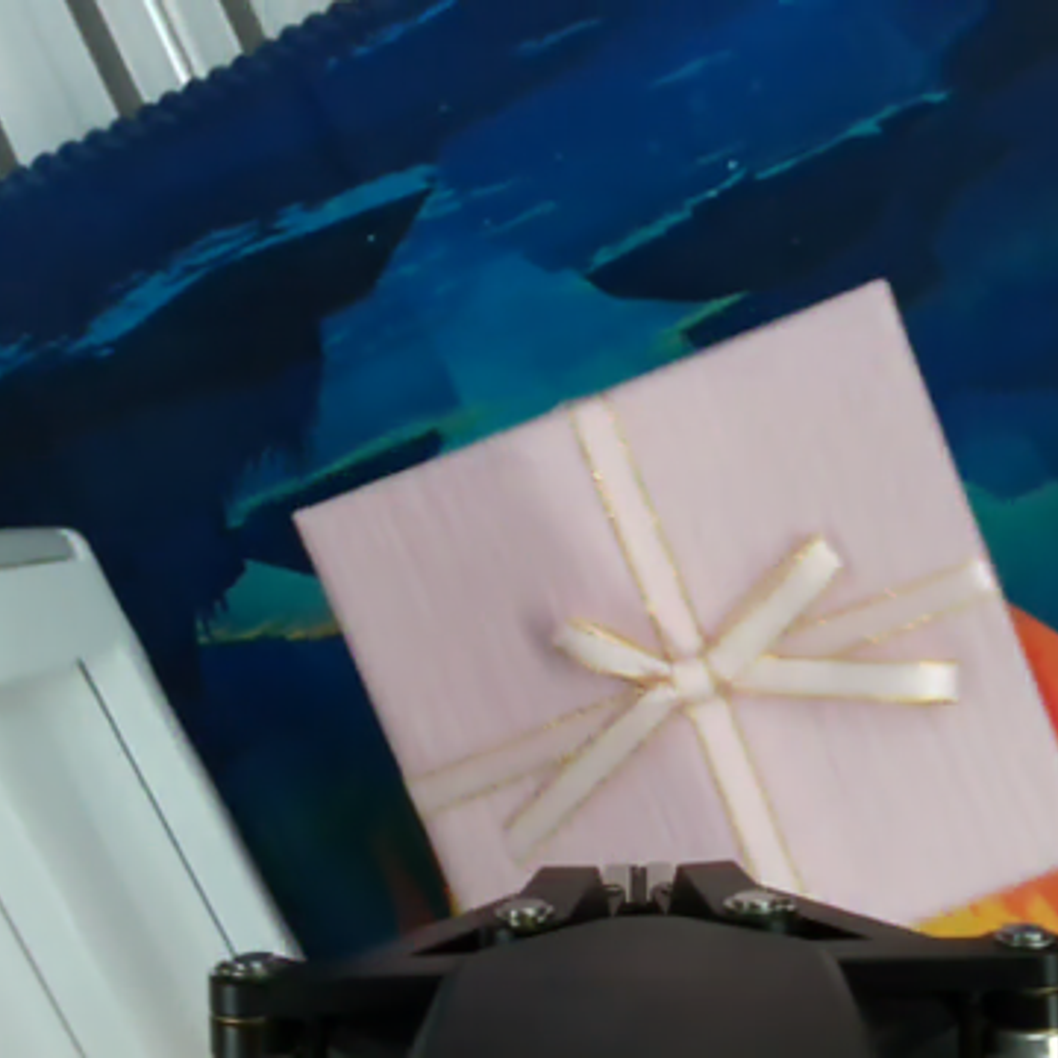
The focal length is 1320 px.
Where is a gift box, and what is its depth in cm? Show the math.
Location: (668, 601)
Opposite edges: (412, 797), (988, 567)
Size in the image = √((988 − 412)² + (797 − 567)²) = 620 px
Actual size ≈ 14.4 cm
Distance = focal length × actual size / size in the image = 1320 × 14.4 / 620 = 30.7 cm
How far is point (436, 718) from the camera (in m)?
0.293
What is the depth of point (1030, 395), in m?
0.390
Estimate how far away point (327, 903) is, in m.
0.396
